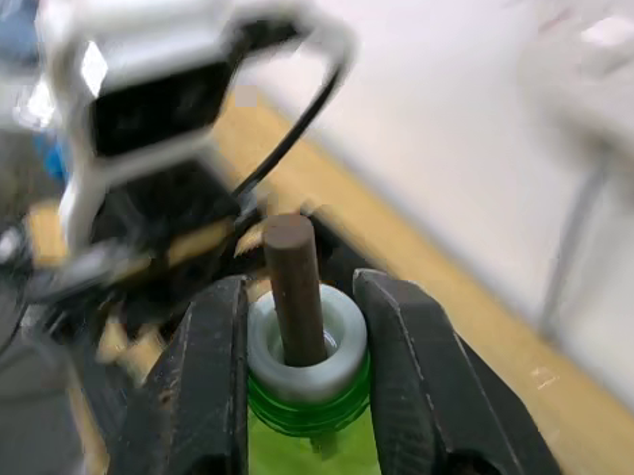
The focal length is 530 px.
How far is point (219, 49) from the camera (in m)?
0.134
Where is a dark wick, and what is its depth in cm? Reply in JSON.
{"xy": [295, 287], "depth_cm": 8.1}
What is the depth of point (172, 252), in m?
0.157
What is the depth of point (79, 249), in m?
0.183
